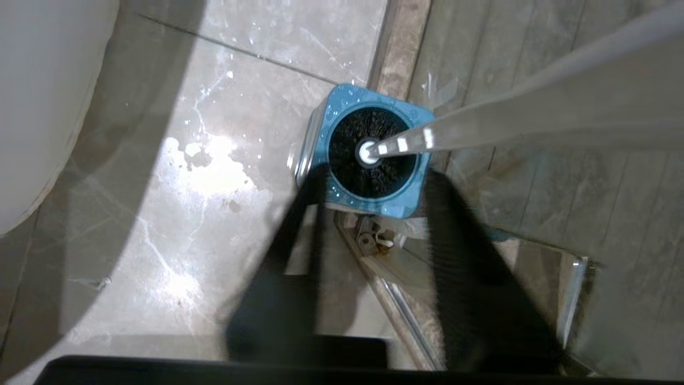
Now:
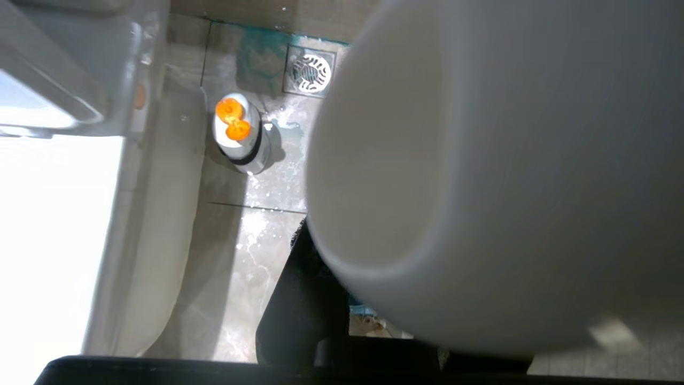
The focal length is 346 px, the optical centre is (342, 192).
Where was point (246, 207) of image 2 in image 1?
[201, 39]
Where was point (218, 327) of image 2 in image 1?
[132, 217]
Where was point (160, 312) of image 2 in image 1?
[24, 172]
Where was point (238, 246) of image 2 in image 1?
[181, 98]
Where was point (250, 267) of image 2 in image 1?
[195, 134]
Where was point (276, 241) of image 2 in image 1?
[242, 102]
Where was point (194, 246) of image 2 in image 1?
[106, 82]
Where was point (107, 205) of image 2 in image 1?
out of view
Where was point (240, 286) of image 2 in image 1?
[175, 161]
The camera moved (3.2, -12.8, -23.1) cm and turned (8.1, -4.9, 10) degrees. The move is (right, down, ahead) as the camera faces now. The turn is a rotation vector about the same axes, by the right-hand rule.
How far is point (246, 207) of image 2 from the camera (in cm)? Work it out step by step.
In image 1: (201, 39)
Lens distortion: small
With the camera's turn undone = (201, 39) rotated by (-8.1, 4.9, -10) degrees = (221, 120)
Disparity in y = 120 - 207 = -87 px
Pixels from centre = 120 - 192 = -72 px
Depth = (focal length * move down - pixels from centre * move ahead) / disparity = (346 * (-12.8) - (-72) * (-23.1)) / (-87) = (-4428.8 - 1663.2) / (-87) = -6092 / (-87) = 70.0 cm
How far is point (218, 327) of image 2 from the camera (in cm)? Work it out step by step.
In image 1: (132, 217)
Lens distortion: small
With the camera's turn undone = (132, 217) rotated by (-8.1, 4.9, -10) degrees = (177, 298)
Disparity in x = 177 - 218 = -41 px
Pixels from centre = 177 - 342 = -165 px
Depth = (focal length * move right - pixels from centre * move ahead) / disparity = (346 * 3.2 - (-165) * (-23.1)) / (-41) = (1107.2 - 3811.5) / (-41) = -2704.3 / (-41) = 66.0 cm
